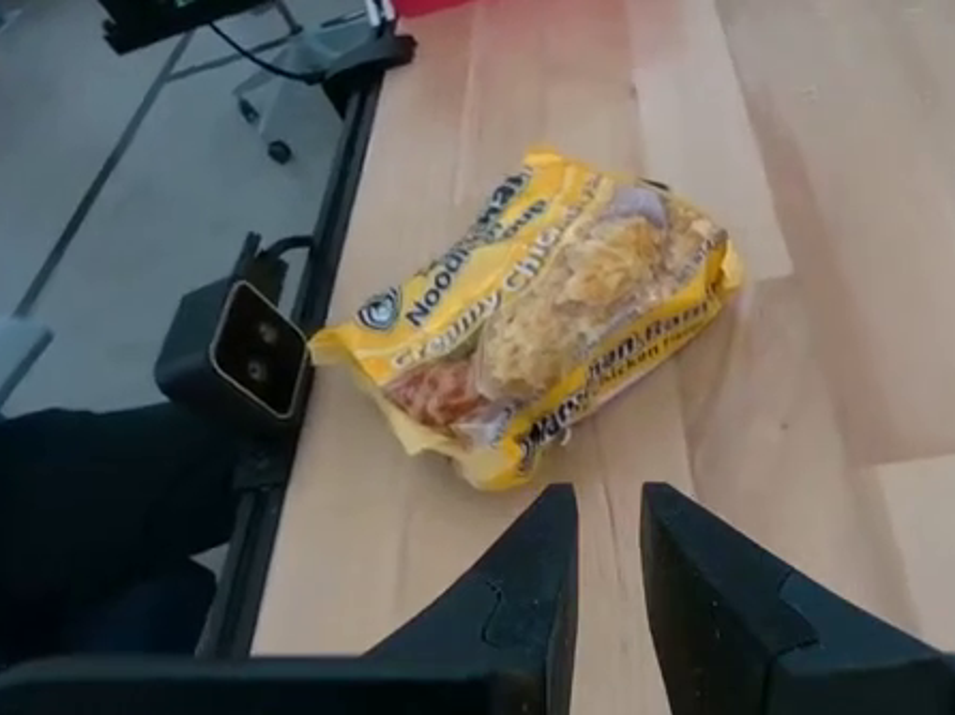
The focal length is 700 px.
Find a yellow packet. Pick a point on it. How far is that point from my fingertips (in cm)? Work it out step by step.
Where the fingertips would meet: pixel (617, 510), depth ~ 10.9 cm
Yellow packet: pixel (491, 350), depth ~ 21.7 cm
Forward = object depth - fingertip depth = 21.7 - 10.9 = 10.8 cm
Right of the fingertips ~ -2.9 cm
Down from the fingertips ~ -3.2 cm
Total distance = sqrt(forward**2 + right**2 + down**2) = sqrt(10.8**2 + (-2.9)**2 + (-3.2)**2) = 11.6 cm
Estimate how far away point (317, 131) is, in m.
2.124
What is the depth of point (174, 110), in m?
2.544
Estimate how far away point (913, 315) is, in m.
0.222
